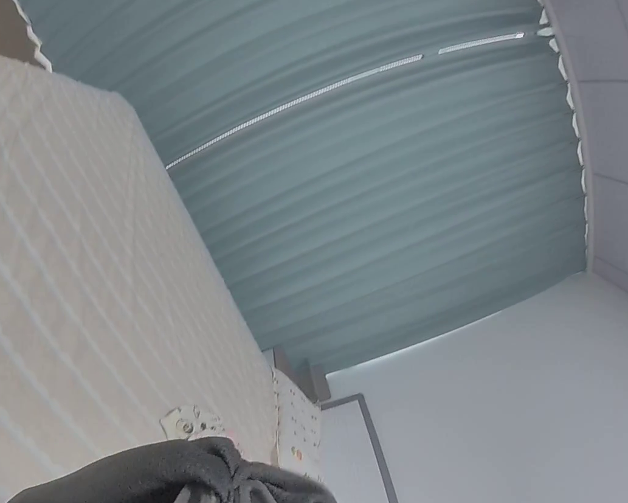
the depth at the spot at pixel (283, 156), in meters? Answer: 1.72
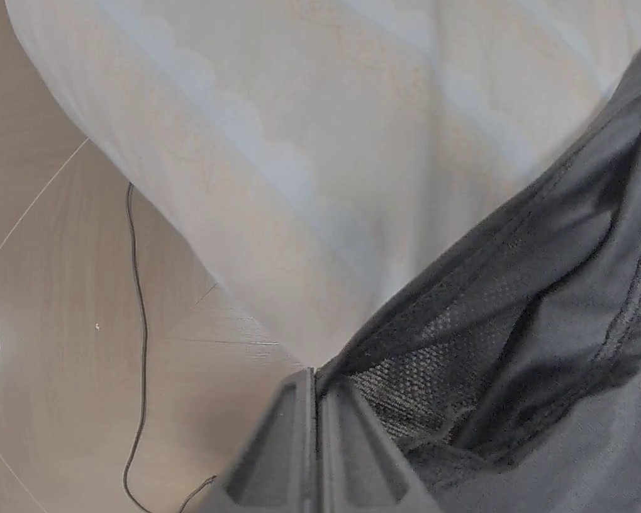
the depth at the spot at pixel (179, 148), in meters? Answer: 0.11
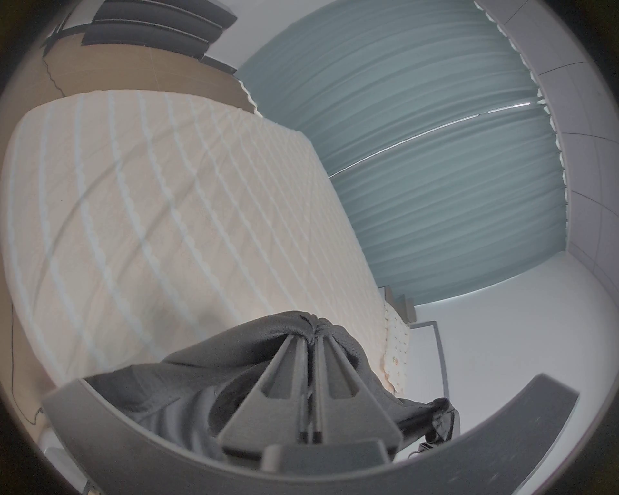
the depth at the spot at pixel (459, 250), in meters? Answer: 1.28
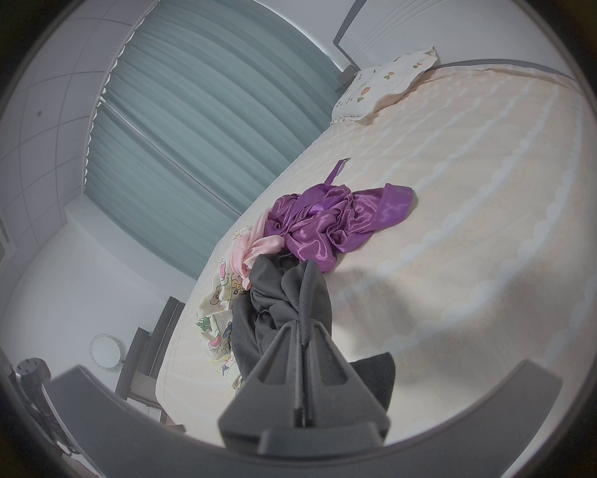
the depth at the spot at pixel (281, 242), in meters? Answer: 0.25
